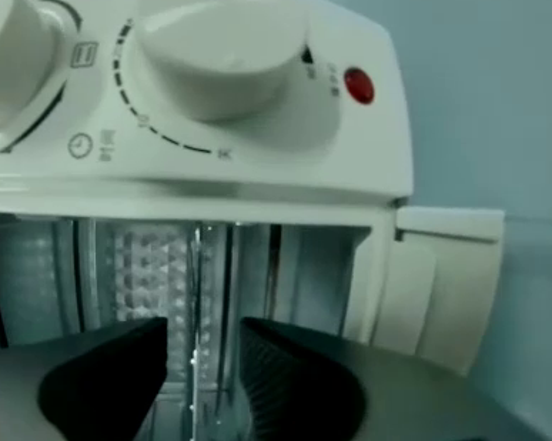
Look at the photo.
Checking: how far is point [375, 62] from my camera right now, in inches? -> 2.7
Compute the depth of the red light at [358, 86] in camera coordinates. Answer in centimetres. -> 6.4
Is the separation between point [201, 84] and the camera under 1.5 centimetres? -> no
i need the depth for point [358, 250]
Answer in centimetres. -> 8.1
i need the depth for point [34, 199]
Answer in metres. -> 0.038
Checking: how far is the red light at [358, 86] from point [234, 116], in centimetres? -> 4.4
